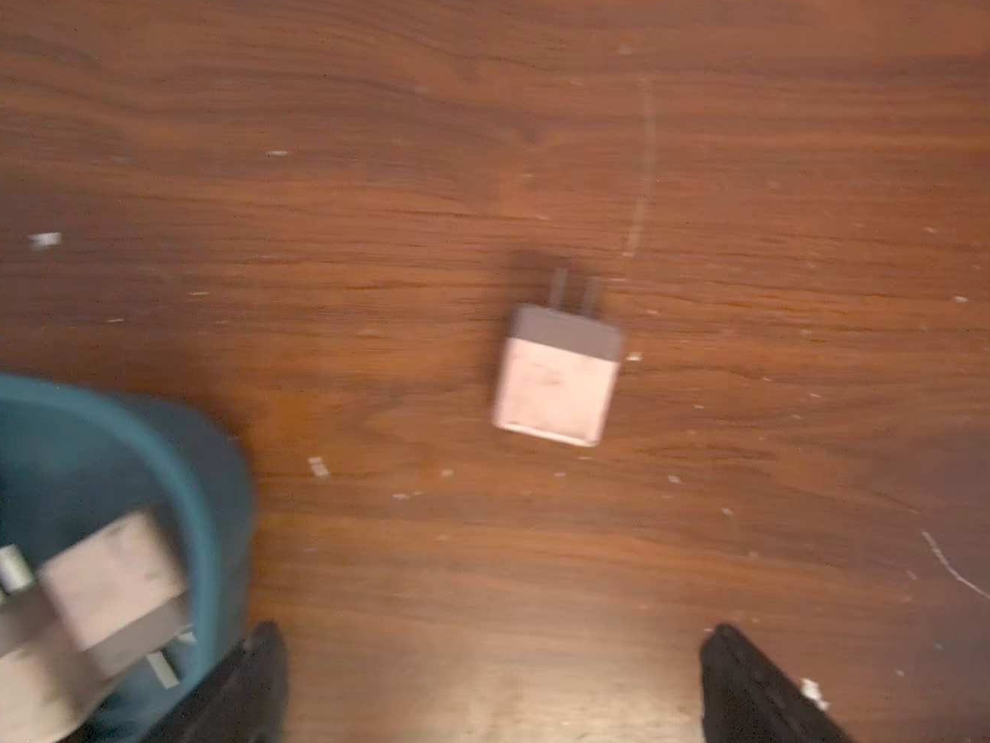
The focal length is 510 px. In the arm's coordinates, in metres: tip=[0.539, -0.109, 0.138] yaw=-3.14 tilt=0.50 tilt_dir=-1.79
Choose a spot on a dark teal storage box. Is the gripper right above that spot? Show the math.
Dark teal storage box: at (83, 454)
Where the gripper would land: (454, 462)
Error right in the picture ≈ -0.144 m
Error up in the picture ≈ 0.006 m
Picture right, in the arm's axes = (cos(yaw), sin(yaw)) = (cos(-3.14), sin(-3.14)) = (-1.000, -0.002)
Picture up, in the arm's axes = (-sin(yaw), cos(yaw)) = (0.002, -1.000)
Move = error right * picture right + error up * picture up = -0.144 * (-1.000, -0.002) + 0.006 * (0.002, -1.000) = (0.144, -0.006) m
New position = tip + move = (0.539, -0.109) + (0.144, -0.006) = (0.683, -0.115) m
Distance to move = sqrt(0.144^2 + (-0.006)^2) = 0.144 m
Lined up (within 0.02 m)? 0.144 >= 0.02, so no
